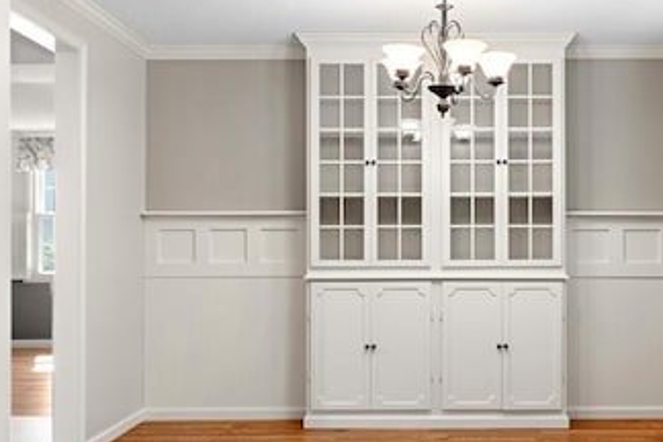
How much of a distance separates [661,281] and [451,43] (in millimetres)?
2564

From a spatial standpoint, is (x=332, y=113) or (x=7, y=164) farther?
(x=332, y=113)

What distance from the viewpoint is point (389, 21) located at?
487 cm

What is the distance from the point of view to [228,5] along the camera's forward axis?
4.62m

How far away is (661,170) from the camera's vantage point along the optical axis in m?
5.27

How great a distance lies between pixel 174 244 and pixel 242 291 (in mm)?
551

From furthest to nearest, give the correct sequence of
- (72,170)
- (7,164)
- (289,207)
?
1. (289,207)
2. (72,170)
3. (7,164)

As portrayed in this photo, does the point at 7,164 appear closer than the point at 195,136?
Yes

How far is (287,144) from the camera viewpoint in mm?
5593

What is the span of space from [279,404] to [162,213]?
1.50 m

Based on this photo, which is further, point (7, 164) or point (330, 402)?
point (330, 402)

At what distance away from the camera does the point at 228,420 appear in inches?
216

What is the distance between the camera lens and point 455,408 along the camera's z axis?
508cm

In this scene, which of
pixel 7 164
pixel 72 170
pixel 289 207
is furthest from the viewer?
pixel 289 207

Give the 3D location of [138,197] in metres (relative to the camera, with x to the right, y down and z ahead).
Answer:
(-1.26, -0.15, 5.55)

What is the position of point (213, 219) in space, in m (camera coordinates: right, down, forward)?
(-0.78, 0.00, 5.61)

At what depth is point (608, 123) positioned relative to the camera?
5.33 meters

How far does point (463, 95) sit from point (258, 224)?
162 centimetres

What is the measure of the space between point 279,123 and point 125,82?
99 centimetres

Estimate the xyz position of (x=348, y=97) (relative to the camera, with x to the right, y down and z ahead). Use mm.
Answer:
(122, -799, 5300)

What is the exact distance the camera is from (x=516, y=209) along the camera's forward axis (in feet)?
17.0

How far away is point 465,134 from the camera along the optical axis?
5.21 metres

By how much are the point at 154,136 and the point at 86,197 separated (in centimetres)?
113
